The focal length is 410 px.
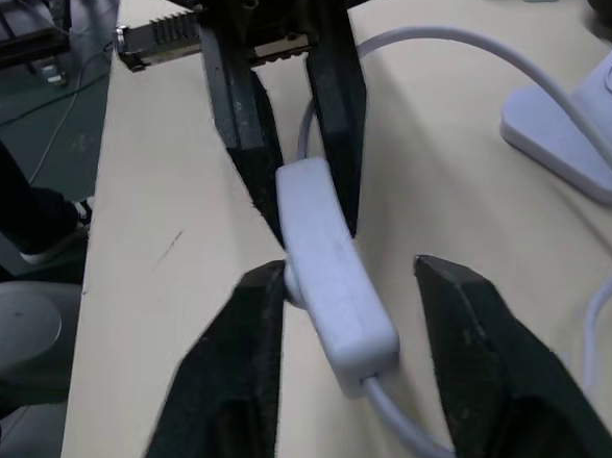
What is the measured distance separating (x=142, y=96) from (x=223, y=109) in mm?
174

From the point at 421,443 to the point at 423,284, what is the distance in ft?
0.106

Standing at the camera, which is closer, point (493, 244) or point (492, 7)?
point (493, 244)

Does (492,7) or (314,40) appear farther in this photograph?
(492,7)

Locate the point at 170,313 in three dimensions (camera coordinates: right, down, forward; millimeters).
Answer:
(-60, 38, 184)

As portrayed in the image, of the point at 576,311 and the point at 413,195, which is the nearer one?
the point at 576,311

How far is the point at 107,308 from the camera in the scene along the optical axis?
188 mm

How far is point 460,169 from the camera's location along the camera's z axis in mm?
207

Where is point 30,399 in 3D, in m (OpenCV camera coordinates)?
(-0.210, 0.130, 0.310)

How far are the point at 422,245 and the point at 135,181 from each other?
15.6cm

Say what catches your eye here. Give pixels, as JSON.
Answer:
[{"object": "cord", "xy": [476, 39]}]

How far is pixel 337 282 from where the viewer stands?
85 mm

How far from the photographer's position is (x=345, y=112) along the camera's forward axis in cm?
11.4

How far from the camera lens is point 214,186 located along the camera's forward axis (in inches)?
8.59

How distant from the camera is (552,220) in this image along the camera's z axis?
7.34 inches

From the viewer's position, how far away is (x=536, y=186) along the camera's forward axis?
19.6 centimetres

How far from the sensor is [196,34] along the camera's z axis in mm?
132

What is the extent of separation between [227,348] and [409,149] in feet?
0.577
